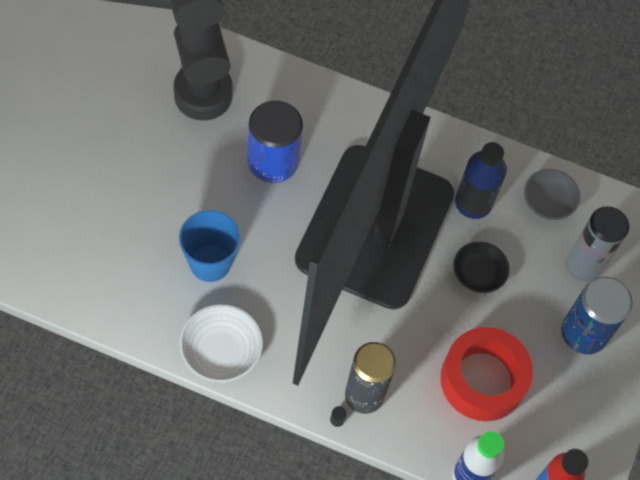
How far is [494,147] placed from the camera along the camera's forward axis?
5.615ft

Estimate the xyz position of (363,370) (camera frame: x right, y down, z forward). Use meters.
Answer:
(0.053, 0.160, 1.577)

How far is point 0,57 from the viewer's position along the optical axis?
1890 mm

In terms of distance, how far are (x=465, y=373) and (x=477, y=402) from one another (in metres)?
0.074

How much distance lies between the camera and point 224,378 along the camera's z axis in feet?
5.530

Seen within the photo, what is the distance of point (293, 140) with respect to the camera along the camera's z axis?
1.740 metres

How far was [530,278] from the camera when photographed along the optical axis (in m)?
1.794

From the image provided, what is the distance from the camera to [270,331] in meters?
1.734

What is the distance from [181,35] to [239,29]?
3.879 feet

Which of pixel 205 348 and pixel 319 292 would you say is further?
pixel 205 348

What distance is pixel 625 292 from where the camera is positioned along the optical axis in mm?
1660

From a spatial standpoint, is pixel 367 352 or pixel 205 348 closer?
pixel 367 352

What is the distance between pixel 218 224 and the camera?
1735mm

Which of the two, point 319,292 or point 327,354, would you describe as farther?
point 327,354

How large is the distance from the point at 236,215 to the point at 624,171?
1.272 metres

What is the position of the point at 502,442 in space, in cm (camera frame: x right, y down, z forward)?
(21.8, 24.2, 153.6)

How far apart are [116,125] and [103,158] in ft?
0.186

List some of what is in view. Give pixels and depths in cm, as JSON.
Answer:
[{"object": "can", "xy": [596, 315], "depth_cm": 164.3}]
